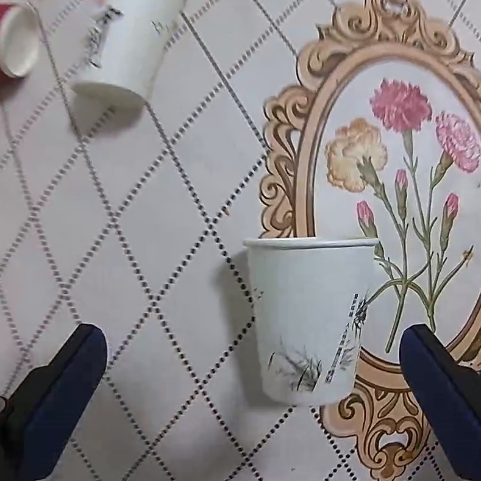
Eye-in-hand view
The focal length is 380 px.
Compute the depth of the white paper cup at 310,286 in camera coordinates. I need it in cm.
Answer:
Its depth is about 17.1 cm.
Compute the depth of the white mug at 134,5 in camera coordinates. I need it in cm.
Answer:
Its depth is about 20.2 cm.
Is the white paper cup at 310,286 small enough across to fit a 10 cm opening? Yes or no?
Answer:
Yes
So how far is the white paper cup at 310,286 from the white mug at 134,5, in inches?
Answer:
Roughly 7.8 in.
